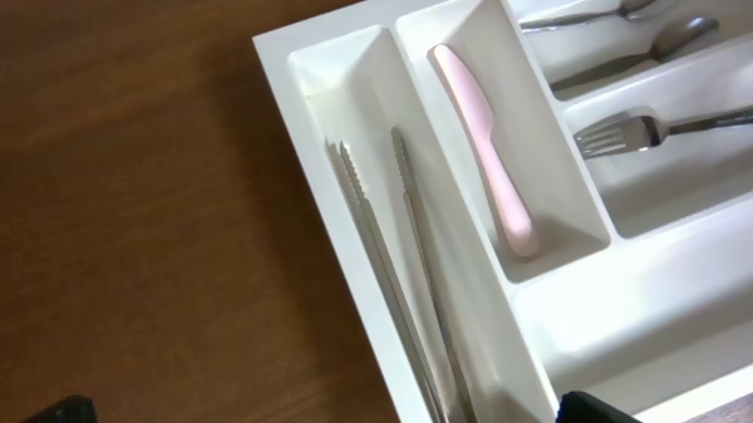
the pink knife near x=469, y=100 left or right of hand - right
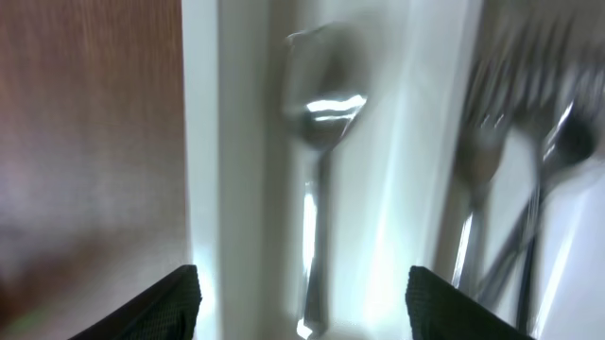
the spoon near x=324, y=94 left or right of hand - right
